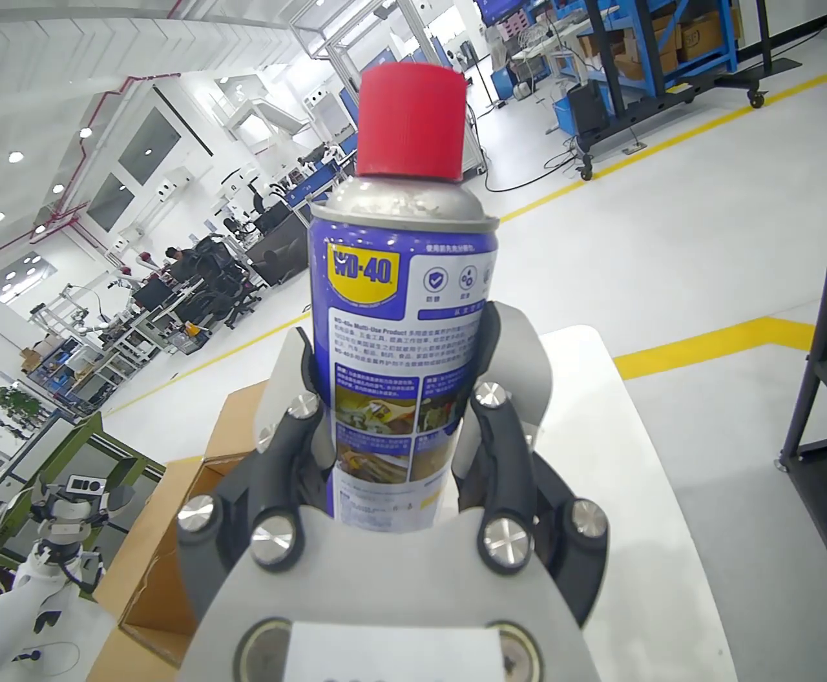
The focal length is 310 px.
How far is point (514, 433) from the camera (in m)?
0.07
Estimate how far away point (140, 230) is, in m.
5.50
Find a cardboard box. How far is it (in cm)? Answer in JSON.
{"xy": [142, 588], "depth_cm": 37.3}
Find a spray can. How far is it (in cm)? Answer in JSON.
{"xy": [403, 247], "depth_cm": 7.6}
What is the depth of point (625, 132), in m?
2.15
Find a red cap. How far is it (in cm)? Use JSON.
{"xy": [411, 107], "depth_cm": 7.8}
